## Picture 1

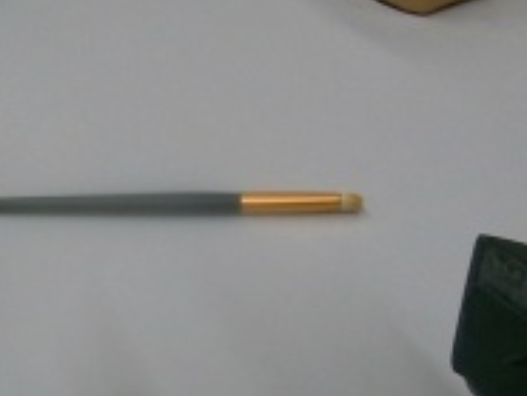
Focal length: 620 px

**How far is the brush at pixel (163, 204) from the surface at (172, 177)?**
Roughly 18 millimeters in a straight line.

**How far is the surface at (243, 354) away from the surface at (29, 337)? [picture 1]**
Just about 68 millimeters.

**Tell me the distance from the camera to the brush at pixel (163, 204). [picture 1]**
Looks like 229 millimeters.

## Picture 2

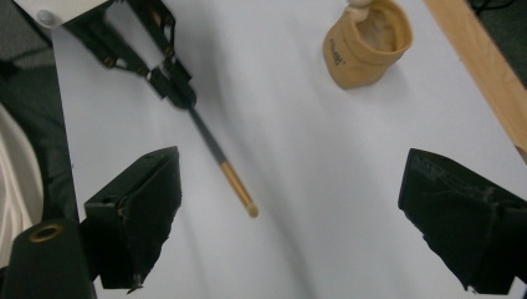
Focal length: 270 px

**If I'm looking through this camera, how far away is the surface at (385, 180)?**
Its depth is about 306 millimeters.

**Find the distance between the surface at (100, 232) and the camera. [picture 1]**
The depth is 221 millimeters.

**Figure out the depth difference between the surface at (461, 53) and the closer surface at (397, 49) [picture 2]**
My estimate is 109 millimeters.

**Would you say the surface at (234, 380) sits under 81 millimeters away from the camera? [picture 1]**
no

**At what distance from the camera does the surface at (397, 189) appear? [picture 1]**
Its depth is about 243 millimeters.

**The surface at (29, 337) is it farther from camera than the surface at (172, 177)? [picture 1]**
no

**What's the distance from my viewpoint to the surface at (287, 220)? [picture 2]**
281 millimeters, roughly.

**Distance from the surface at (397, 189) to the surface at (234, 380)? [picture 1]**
102 millimeters

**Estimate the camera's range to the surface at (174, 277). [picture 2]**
It's about 254 millimeters away.

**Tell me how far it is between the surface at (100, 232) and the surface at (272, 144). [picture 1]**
Best guess: 82 millimeters.

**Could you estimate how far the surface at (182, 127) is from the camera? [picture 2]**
Roughly 299 millimeters from the viewpoint.

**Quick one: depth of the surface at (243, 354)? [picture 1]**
I'd estimate 187 millimeters.

